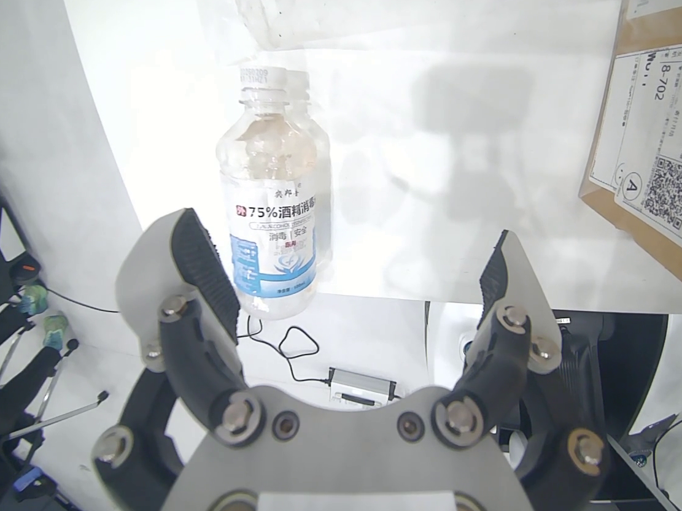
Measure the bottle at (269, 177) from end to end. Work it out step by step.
Real size ≈ 17.5 cm
Endpoints: (255, 67), (288, 316)
Apparent size = √((288 − 255)² + (316 − 67)²) = 251 px
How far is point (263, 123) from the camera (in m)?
0.19
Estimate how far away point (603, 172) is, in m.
0.17
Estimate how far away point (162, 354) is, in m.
0.07
